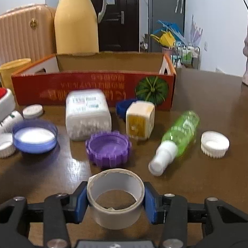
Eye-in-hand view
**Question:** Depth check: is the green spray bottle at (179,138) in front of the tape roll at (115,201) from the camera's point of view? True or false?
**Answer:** false

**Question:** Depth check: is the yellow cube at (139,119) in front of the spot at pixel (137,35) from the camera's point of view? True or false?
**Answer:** true

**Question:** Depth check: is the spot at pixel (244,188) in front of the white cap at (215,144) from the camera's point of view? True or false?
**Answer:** true

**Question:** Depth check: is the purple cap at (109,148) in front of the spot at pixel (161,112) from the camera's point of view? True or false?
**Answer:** true

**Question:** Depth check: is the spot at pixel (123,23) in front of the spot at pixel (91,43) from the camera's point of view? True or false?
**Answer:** false

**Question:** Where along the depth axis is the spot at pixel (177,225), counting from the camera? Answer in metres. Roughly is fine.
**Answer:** about 0.07 metres

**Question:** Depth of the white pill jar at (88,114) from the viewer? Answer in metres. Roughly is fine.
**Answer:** about 0.26 metres

